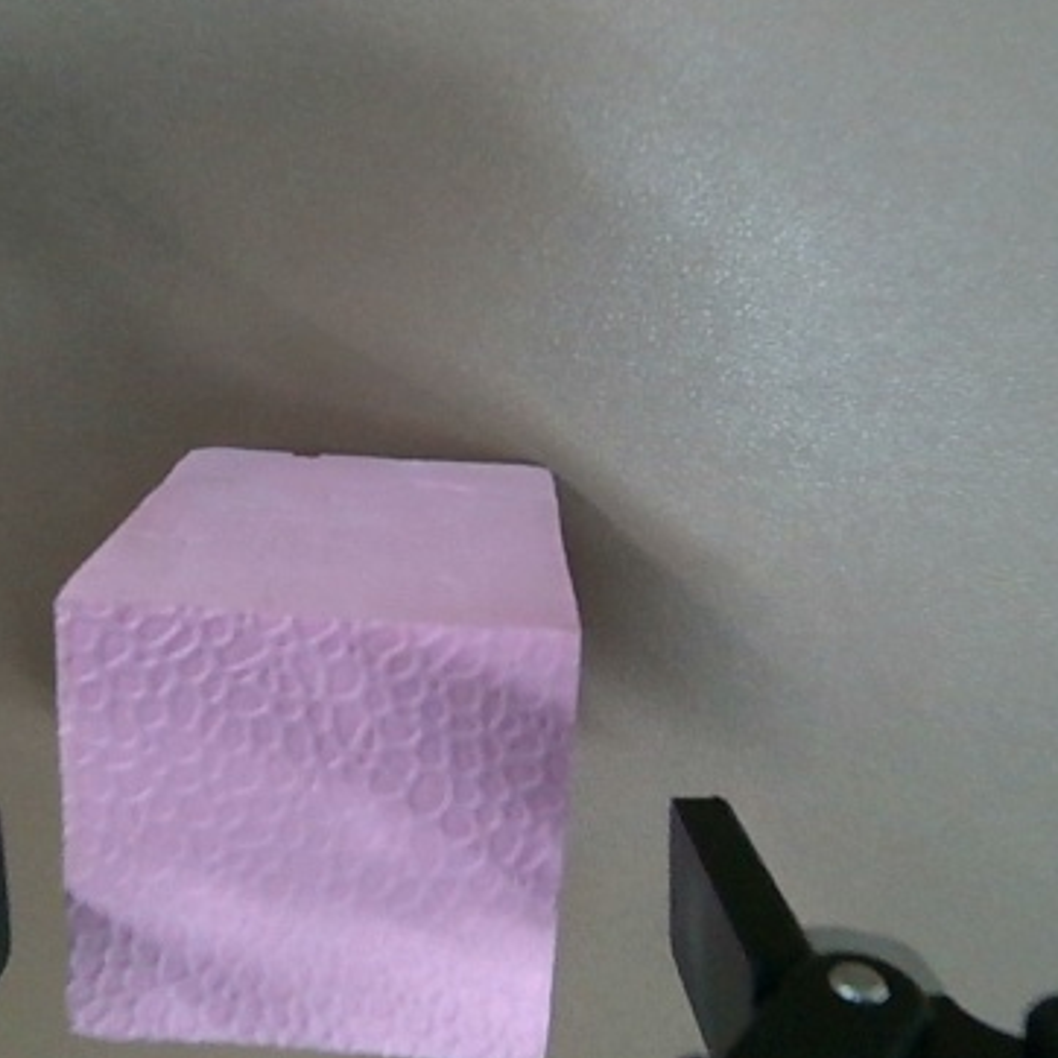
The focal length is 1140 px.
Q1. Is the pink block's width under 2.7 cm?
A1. No

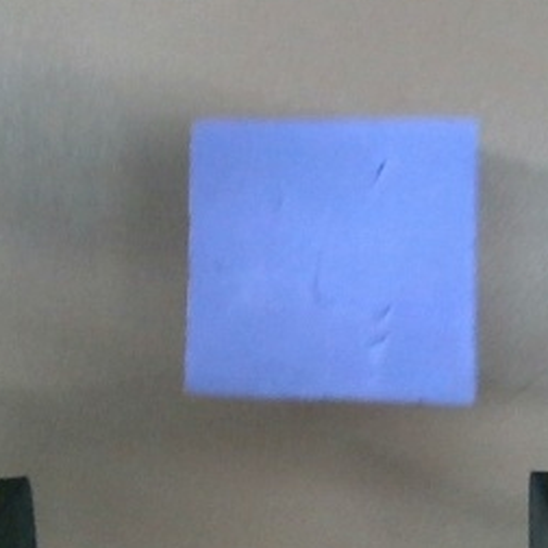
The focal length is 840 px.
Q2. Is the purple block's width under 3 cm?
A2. No

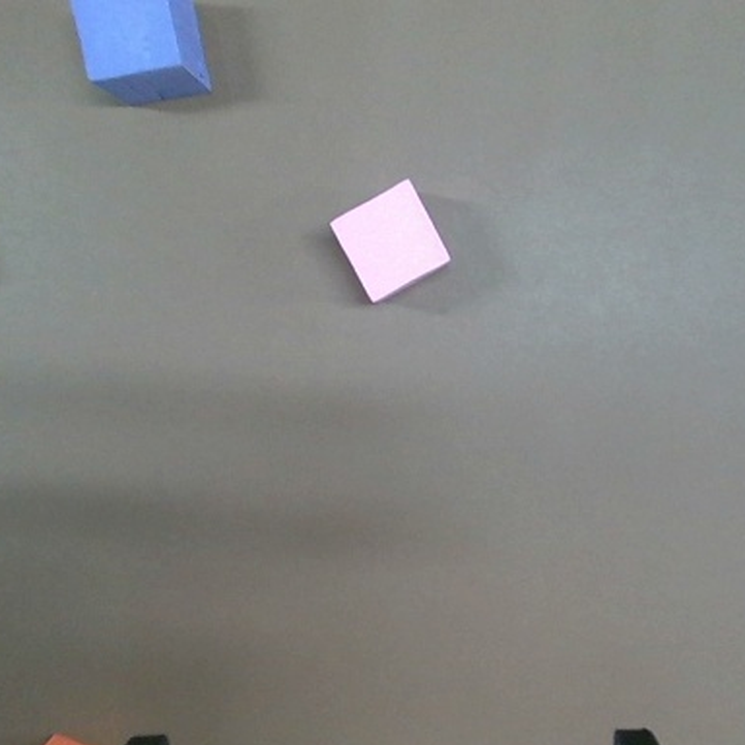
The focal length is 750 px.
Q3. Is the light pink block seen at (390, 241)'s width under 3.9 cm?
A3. No

